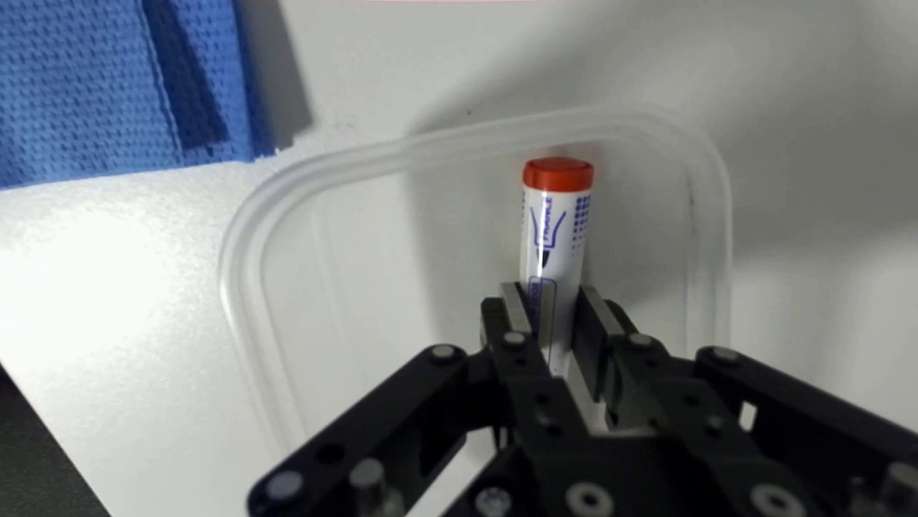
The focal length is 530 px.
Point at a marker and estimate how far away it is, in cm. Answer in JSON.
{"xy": [556, 177], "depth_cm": 15.0}
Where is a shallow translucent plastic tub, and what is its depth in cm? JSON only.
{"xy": [371, 245], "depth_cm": 19.2}
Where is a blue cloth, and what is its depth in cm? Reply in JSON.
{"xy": [129, 87], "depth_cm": 16.3}
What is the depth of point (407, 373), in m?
0.114
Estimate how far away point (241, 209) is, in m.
0.190
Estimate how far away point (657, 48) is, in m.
0.156
